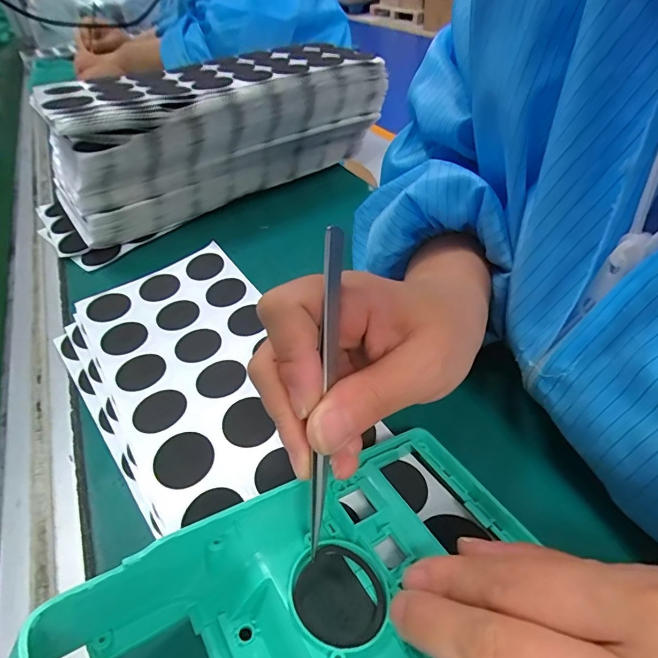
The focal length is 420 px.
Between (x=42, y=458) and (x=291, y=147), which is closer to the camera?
(x=42, y=458)

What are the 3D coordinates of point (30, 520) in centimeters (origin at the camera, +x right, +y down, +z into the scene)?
(-14.4, 9.3, 20.2)

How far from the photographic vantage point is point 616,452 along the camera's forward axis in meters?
0.157

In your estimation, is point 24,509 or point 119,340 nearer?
point 24,509

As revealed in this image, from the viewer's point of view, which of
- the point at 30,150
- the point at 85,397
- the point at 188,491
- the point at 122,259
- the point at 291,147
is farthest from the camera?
the point at 30,150

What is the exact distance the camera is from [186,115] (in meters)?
0.328

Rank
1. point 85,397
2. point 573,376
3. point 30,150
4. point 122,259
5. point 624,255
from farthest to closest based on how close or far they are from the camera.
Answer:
point 30,150, point 122,259, point 85,397, point 573,376, point 624,255

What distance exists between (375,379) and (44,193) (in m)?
0.501

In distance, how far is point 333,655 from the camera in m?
0.137

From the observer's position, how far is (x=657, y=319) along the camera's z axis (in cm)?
13.9

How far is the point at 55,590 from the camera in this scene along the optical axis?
180 mm

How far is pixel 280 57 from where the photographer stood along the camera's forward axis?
42.7 cm

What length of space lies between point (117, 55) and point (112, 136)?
1.715 feet

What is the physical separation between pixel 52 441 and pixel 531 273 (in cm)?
26.3

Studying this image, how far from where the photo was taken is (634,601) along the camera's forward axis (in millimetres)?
100

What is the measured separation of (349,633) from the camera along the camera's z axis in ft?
0.484

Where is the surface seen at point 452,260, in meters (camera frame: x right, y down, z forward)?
(0.066, -0.037, 0.222)

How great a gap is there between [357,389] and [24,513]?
185 millimetres

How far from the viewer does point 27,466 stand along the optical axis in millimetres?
225

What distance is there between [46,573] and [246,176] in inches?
13.30

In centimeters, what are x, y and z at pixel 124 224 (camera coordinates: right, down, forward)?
(-17.5, -8.9, 35.7)

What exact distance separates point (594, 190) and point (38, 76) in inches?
35.34
